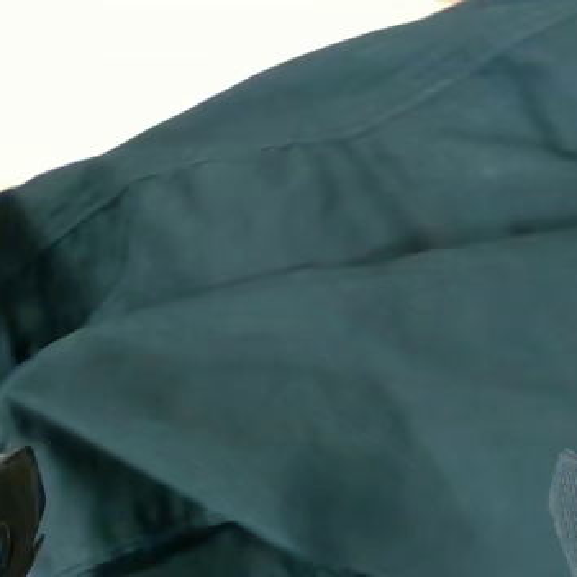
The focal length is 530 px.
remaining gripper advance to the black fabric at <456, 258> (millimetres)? 125 millimetres.
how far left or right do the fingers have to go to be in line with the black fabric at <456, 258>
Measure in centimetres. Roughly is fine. 6 centimetres right.
